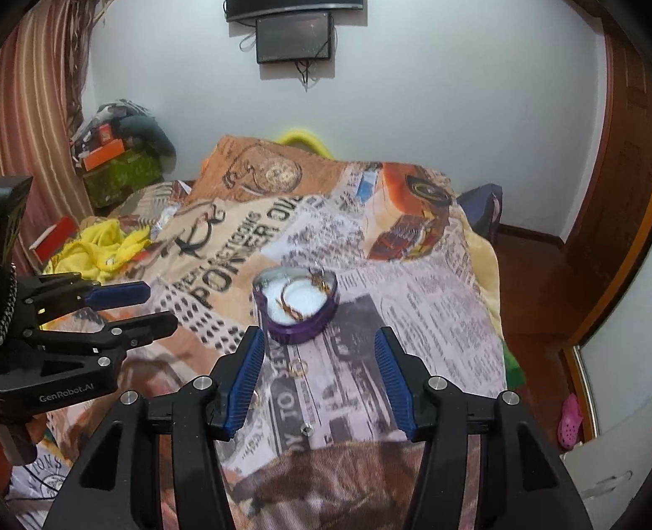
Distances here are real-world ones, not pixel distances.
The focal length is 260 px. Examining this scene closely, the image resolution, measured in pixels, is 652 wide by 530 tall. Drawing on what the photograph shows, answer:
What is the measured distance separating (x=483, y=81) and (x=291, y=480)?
5.451ft

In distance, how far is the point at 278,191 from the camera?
0.616 metres

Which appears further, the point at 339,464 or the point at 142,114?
the point at 142,114

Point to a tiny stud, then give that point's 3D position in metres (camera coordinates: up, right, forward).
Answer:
(306,430), at (-0.139, -0.015, 0.184)

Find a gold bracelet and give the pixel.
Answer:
(289,308)

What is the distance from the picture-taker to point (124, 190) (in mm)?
980

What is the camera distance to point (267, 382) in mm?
220

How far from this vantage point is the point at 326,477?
148 millimetres

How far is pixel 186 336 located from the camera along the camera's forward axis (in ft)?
0.794

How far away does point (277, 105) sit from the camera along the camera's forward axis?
4.024 feet

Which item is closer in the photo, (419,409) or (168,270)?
(419,409)

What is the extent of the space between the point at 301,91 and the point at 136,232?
3.610ft

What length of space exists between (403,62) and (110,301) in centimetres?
147.2

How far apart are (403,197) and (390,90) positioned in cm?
88.5

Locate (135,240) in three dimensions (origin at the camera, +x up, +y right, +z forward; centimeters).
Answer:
(6.9, -50.5, 55.1)

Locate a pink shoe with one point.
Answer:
(570, 416)

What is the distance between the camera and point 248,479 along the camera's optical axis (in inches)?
5.53

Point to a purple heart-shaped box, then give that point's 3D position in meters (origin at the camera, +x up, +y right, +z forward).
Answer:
[301, 330], at (-0.066, -0.025, 0.254)

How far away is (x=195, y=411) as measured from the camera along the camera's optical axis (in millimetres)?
59

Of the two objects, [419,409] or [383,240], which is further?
[383,240]

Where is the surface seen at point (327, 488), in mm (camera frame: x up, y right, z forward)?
(-168, 3, 140)
